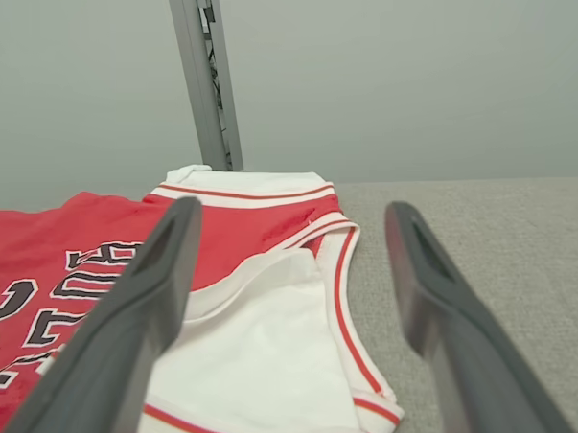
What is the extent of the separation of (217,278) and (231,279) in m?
0.026

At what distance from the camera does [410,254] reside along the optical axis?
89 millimetres

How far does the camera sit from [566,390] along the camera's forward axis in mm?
211

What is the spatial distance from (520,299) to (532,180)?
17.1cm

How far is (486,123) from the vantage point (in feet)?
2.075

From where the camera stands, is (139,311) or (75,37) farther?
(75,37)

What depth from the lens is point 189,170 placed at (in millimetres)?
417

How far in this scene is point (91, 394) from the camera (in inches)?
2.54

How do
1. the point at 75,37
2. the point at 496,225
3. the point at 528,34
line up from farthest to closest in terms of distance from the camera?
1. the point at 75,37
2. the point at 528,34
3. the point at 496,225

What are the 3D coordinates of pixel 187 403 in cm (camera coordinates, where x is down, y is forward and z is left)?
(8.0, 20.6, 4.3)

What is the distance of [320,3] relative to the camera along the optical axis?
0.581 meters

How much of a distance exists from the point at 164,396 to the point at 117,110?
1.897 ft

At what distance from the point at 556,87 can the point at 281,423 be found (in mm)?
591

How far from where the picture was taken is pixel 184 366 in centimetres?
22.2

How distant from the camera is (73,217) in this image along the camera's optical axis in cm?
36.7

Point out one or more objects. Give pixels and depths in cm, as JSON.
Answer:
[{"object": "jersey", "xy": [3, 326], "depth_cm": 27.5}]

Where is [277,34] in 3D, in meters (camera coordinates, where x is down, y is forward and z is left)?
(-0.242, 0.610, 0.015)

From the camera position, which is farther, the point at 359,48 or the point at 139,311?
the point at 359,48
